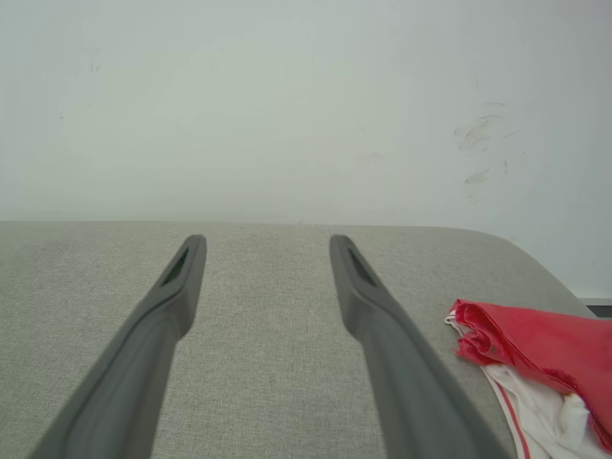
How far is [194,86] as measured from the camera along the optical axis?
0.57 meters

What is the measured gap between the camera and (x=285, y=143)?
0.62 meters

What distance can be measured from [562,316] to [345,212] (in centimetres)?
43.0

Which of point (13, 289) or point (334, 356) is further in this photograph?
point (13, 289)

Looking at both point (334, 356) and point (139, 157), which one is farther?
point (139, 157)

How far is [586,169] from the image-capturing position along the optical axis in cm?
66.8

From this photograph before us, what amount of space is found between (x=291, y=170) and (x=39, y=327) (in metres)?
0.50

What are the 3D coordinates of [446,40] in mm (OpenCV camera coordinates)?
(239, -324, 554)

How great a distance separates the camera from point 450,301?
35.9 cm

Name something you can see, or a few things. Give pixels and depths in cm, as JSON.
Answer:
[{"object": "shirt", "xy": [558, 357], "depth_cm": 26.9}]

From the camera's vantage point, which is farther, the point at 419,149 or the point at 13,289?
the point at 419,149

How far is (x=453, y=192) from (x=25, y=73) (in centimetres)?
91.3

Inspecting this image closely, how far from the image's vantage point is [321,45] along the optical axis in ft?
1.80

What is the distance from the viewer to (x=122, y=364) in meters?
0.06

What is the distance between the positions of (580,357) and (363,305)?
29.3cm

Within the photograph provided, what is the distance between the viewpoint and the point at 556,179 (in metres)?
0.68

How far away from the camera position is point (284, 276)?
1.236 ft

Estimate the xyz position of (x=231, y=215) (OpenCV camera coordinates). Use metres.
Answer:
(-0.172, -0.034, 0.696)
